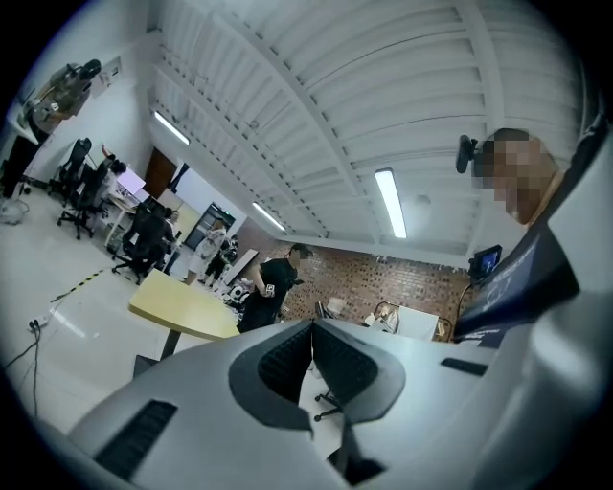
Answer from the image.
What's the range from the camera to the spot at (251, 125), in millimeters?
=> 1881 millimeters.
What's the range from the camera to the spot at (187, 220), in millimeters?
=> 4706 millimeters.
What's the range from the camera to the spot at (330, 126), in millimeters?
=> 1483 millimeters.
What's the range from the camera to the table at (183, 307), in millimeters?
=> 617 millimeters.
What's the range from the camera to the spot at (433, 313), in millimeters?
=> 1645 millimeters.
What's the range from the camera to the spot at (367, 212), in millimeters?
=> 2357 millimeters.
